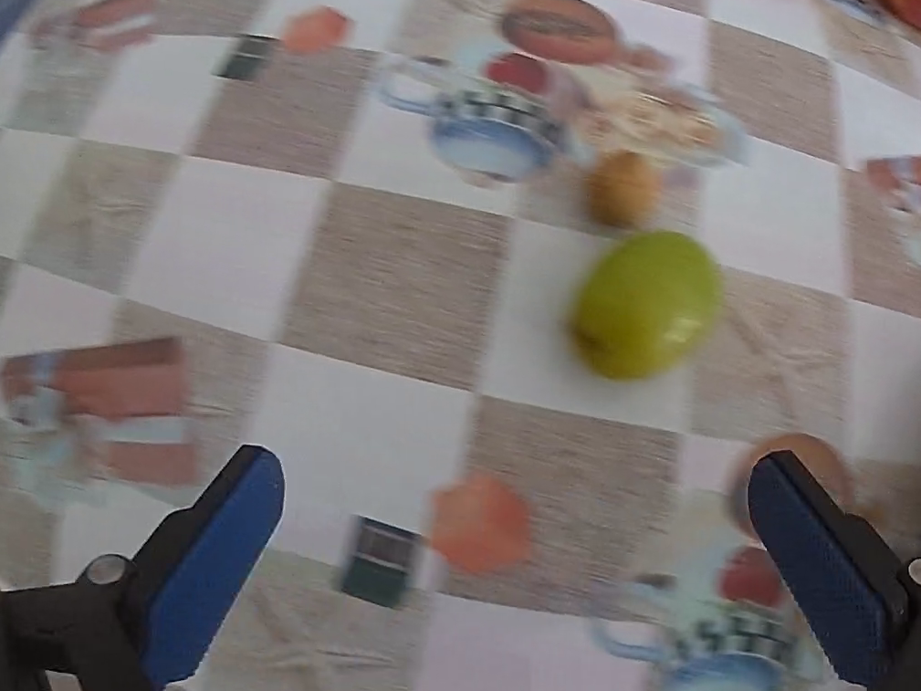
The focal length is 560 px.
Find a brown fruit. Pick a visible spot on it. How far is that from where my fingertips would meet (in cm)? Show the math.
Where the fingertips would meet: pixel (509, 430), depth ≈ 13.1 cm
Brown fruit: pixel (626, 181), depth ≈ 17.2 cm
Ahead = object depth − fingertip depth = 17.2 − 13.1 = 4.1 cm
Right of the fingertips ≈ 3.7 cm
Down from the fingertips ≈ -6.7 cm
Distance = √(ahead² + right² + down²) = √(4.1² + 3.7² + (-6.7)²) = 8.7 cm
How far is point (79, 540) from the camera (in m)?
0.131
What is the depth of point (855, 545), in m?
0.071
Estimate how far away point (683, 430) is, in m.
0.164
